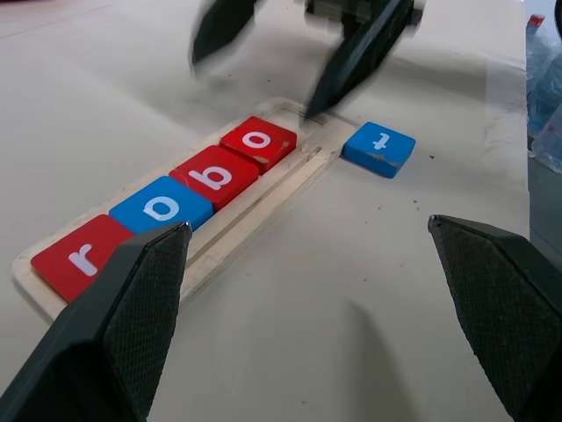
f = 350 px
Q1. Give me the depth of pixel (485, 287).
A1. Roughly 7.8 cm.

Q2. What is the true 3D distance from pixel (255, 351) to pixel (354, 127)?
A2. Roughly 14.5 cm.

Q3. depth from camera for pixel (255, 351)
A3. Roughly 11.5 cm.

Q4. Report the depth value at pixel (389, 132).
A4. Roughly 20.1 cm.

Q5. Which is nearest the camera out of pixel (519, 48) and pixel (354, 127)?
A5. Pixel (354, 127).

